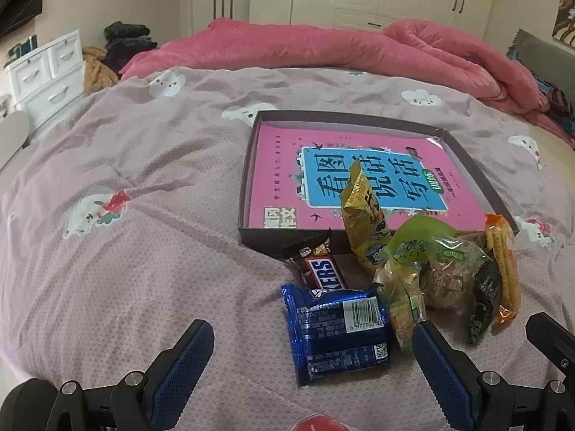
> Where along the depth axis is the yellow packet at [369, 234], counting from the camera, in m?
0.185
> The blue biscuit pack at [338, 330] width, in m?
0.067
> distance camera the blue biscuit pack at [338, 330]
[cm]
16.3
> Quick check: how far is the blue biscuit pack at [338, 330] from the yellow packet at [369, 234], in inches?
2.8
